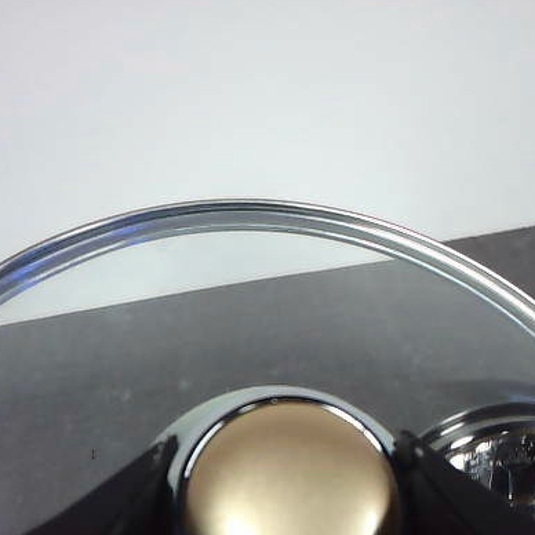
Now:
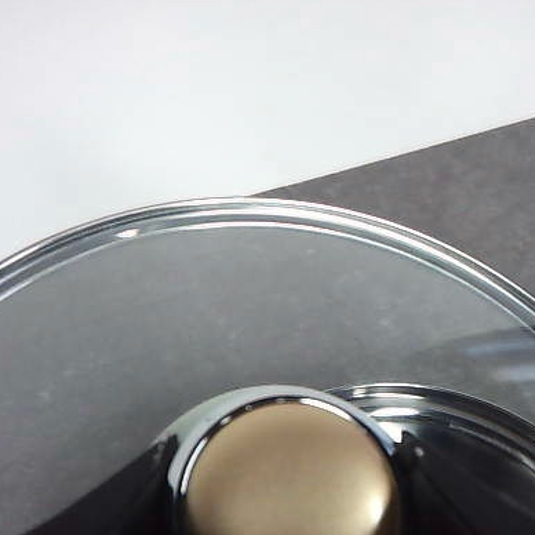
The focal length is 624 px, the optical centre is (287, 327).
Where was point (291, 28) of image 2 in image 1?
[498, 93]
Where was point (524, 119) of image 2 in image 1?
out of view
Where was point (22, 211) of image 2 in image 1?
[246, 239]
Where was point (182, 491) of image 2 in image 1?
moved
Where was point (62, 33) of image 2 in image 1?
[302, 95]
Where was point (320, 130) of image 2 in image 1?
[515, 185]
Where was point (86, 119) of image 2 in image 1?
[309, 165]
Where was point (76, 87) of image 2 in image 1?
[306, 139]
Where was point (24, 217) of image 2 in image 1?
[247, 243]
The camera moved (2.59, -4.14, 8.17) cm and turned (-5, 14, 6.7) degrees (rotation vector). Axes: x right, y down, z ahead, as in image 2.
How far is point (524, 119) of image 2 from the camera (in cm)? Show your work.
Match in image 1: out of view, so can't triangulate
Depth by eye ≈ 92.1 cm
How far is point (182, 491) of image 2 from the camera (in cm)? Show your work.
Match in image 1: it moved, so can't triangulate
Depth by eye ≈ 11.1 cm
